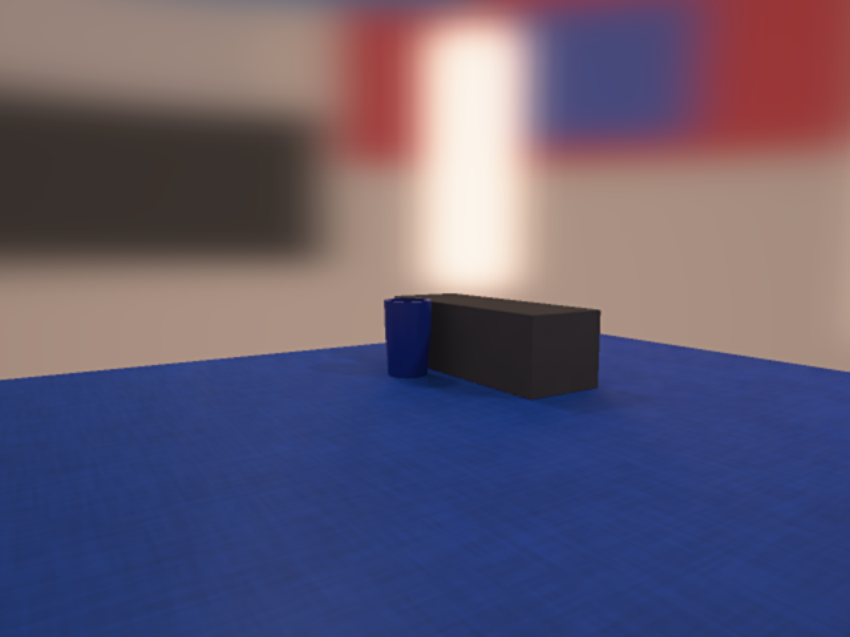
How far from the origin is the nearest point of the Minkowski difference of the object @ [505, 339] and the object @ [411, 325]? 10 mm
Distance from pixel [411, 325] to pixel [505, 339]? 106 mm
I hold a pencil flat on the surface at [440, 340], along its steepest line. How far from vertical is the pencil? 0°
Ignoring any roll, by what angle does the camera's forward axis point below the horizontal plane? 7°
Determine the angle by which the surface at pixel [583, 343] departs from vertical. 0°
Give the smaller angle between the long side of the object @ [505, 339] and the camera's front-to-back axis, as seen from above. 33°
